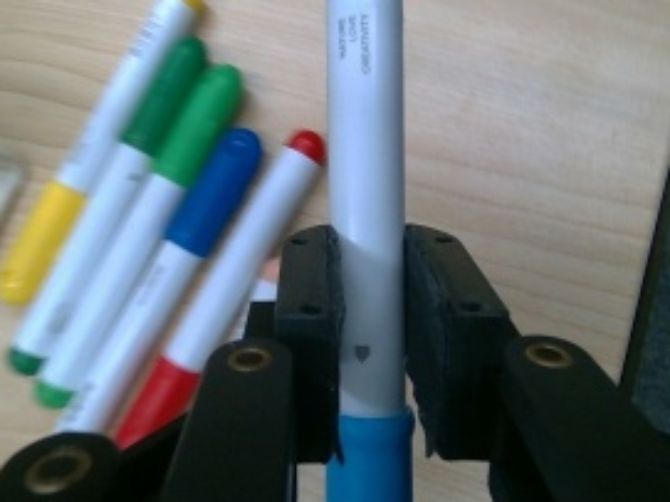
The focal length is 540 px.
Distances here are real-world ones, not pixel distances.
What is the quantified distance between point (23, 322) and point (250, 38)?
0.134 m

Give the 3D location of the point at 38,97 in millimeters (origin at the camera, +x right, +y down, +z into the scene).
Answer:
(-121, -63, 214)

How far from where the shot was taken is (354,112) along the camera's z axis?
10.2 cm

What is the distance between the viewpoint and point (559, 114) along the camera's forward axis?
0.188 meters

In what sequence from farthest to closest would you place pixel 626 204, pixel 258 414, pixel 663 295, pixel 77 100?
pixel 663 295 > pixel 77 100 > pixel 626 204 > pixel 258 414

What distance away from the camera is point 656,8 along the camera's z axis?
0.621 ft

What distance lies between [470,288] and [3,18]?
23.7cm

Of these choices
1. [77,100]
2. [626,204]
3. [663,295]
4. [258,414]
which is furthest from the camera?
[663,295]

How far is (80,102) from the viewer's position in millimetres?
211

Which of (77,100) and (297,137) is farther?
(77,100)

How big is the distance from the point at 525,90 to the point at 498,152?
25mm

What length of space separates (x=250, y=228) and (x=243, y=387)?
0.389 ft

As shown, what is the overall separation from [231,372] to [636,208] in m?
0.163

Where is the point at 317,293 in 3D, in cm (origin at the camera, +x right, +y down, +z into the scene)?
(-0.3, 0.6, 8.3)

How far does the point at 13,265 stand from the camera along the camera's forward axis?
18.9 cm

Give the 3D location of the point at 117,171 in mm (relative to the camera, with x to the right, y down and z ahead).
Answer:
(-78, -28, 189)

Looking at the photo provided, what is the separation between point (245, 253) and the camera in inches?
7.09

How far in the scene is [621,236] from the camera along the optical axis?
0.180 m

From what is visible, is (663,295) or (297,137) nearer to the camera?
(297,137)

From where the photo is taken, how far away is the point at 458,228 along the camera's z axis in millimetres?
187

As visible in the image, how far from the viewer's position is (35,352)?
185 millimetres

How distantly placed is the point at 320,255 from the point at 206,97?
4.61 inches

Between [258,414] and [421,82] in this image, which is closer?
[258,414]
